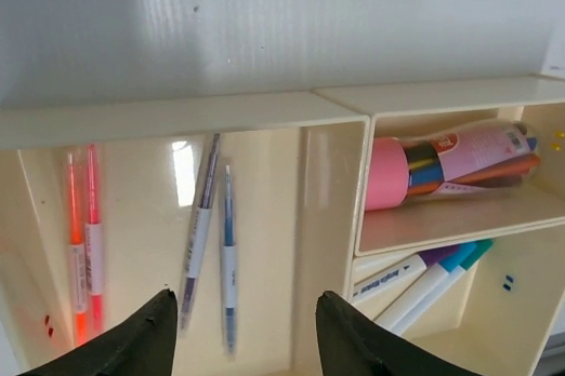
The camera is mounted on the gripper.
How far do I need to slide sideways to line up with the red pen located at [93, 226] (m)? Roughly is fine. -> left: 0.09
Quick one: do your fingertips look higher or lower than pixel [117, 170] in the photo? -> lower
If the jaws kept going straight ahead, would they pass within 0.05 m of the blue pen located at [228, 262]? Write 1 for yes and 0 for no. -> 0
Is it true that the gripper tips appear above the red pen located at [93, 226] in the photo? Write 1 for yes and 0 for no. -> 0
